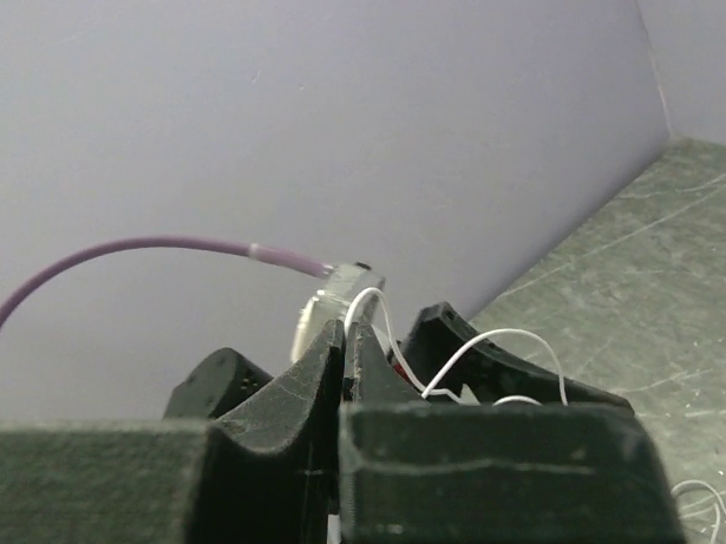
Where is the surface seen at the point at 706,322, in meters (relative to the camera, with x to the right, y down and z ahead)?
(0.376, 0.056, 0.551)

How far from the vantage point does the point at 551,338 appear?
2.170 ft

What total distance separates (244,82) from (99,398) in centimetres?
43.2

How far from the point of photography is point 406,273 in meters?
0.73

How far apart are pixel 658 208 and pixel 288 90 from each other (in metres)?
0.52

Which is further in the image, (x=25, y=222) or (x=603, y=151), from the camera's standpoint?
(x=603, y=151)

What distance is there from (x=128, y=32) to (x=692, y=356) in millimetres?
671

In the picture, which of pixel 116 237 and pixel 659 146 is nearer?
pixel 116 237

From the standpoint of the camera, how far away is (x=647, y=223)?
2.267 feet

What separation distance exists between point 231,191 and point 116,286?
0.18m

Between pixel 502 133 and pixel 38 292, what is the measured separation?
0.60 metres

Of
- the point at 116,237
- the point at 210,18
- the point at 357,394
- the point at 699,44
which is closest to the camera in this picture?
the point at 357,394

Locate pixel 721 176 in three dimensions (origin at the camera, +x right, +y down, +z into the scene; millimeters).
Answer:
(477, -127, 667)

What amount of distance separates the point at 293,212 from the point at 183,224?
0.13 metres

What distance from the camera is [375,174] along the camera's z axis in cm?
65.2

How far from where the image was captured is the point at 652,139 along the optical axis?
773mm

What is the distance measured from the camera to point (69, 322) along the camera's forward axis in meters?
0.60

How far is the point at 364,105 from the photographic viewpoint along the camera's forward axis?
0.61m

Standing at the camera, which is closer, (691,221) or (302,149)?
(302,149)

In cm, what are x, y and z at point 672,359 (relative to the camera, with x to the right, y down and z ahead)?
(33.6, 9.5, 54.7)

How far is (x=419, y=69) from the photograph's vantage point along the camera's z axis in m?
0.62

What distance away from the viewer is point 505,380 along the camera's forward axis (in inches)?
11.61

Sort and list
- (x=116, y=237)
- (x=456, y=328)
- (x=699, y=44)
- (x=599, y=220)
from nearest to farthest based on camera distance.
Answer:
(x=456, y=328) → (x=116, y=237) → (x=699, y=44) → (x=599, y=220)
